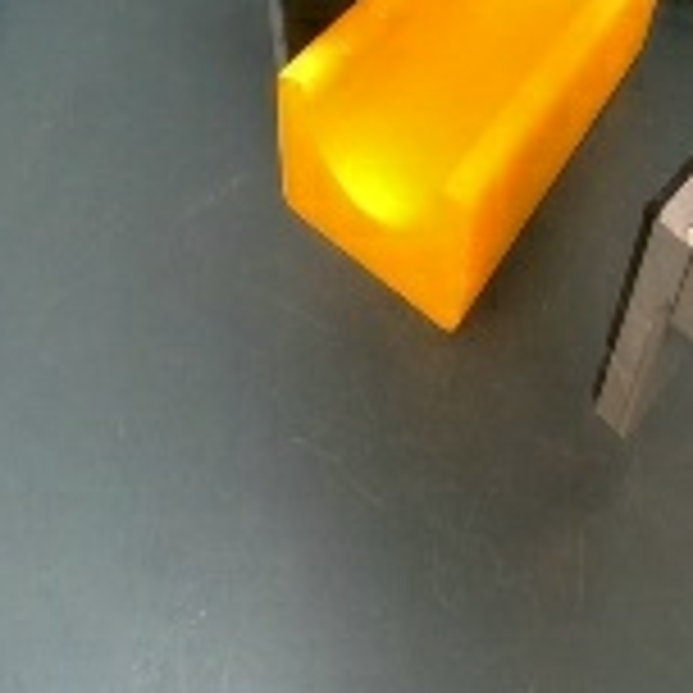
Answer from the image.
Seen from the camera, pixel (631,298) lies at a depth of 11.1 centimeters.
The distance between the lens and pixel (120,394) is 14.4 centimeters.
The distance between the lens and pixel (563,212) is 16.9 centimeters.
